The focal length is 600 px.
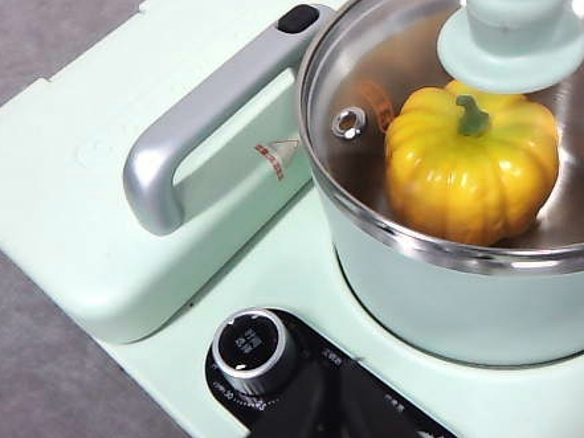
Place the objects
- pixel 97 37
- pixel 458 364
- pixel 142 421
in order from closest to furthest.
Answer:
1. pixel 458 364
2. pixel 142 421
3. pixel 97 37

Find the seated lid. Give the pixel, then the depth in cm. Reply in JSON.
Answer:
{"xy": [513, 17], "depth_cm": 18.8}

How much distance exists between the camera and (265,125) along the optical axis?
12.09 inches

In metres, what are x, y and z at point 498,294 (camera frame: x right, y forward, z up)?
(0.069, 0.196, -0.025)

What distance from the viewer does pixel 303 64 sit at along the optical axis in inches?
9.46

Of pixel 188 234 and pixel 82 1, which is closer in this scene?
pixel 188 234

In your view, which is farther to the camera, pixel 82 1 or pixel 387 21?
pixel 82 1

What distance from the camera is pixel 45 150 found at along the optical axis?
334 mm

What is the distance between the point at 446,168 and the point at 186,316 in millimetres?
143

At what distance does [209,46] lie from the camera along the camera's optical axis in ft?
1.176

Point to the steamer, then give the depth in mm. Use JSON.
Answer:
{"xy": [518, 281], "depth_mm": 186}

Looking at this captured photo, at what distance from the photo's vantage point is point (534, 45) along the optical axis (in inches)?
7.67

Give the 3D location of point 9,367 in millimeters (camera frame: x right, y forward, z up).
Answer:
(-168, 367, -89)

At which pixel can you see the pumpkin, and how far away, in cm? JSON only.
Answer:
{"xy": [472, 163], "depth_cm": 25.1}

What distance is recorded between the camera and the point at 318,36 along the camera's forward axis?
0.244 m

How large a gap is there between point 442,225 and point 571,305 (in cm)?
7.1

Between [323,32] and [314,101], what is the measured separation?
29 millimetres

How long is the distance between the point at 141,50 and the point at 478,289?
0.263m

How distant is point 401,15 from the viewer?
0.859 feet

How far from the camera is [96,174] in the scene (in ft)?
1.031
